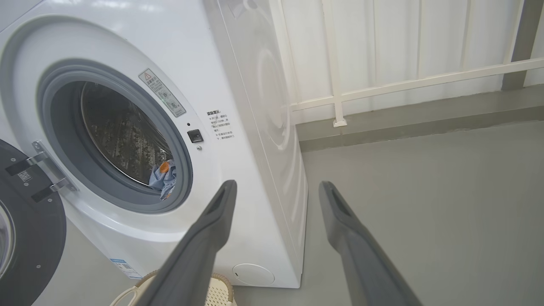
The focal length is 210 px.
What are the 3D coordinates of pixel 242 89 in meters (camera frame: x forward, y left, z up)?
(0.324, 0.042, 0.123)

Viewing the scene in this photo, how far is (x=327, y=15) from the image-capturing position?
3.232 ft

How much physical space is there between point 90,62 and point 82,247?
42.27 inches

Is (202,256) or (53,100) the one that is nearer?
(202,256)

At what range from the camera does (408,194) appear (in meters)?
0.74

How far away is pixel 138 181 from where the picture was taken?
0.58 metres

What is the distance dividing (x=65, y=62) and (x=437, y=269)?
0.89m

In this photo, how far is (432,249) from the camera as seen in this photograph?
0.55m

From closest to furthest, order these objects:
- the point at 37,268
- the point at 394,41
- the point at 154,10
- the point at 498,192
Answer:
the point at 154,10, the point at 37,268, the point at 498,192, the point at 394,41

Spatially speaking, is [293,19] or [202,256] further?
[293,19]

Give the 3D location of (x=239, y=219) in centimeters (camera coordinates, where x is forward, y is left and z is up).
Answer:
(42.4, 6.2, -10.3)

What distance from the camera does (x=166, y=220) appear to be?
20.01 inches

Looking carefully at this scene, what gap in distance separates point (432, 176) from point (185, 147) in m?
0.88

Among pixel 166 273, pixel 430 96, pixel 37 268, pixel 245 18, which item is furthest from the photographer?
pixel 430 96

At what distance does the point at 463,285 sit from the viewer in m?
0.45

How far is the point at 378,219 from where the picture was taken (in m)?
0.68

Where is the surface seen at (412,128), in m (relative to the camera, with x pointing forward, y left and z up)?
(1.028, -0.714, 0.201)

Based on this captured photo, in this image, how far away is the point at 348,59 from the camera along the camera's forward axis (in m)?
1.09

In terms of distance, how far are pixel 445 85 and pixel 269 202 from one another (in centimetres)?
130.3

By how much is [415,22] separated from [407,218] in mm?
927

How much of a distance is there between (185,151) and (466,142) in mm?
1170

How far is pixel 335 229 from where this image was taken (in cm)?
8.5
